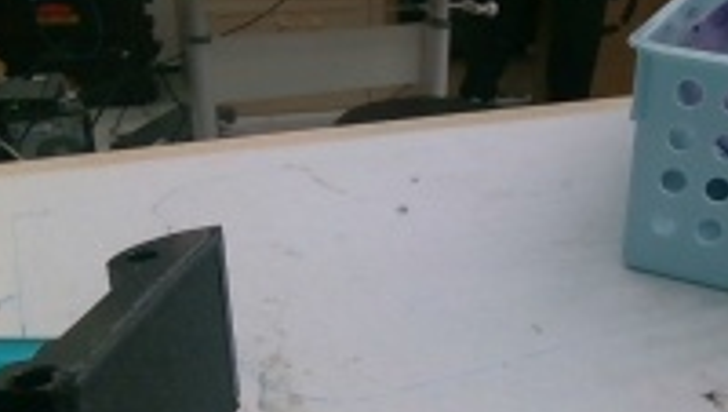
(1) Depth reading at the point at (172, 169)? Measure in millimetres. Answer in a sentence.
Solution: Its depth is about 374 millimeters.
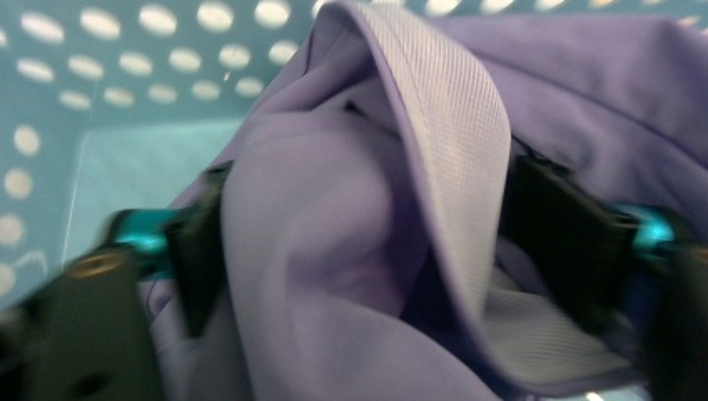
(2) Depth reading at the point at (668, 288)? Measure in millimetres. Answer in a sentence.
Solution: Its depth is about 63 millimeters.
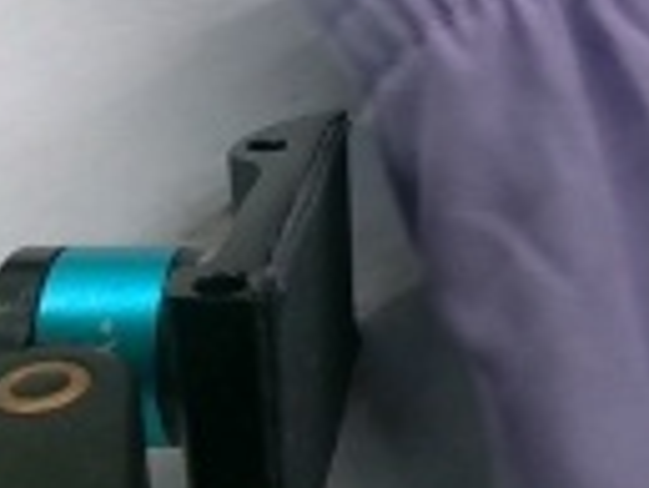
(3) Depth reading at the point at (586, 294)? Measure in millimetres. Answer in a sentence.
Solution: Its depth is about 86 millimeters.
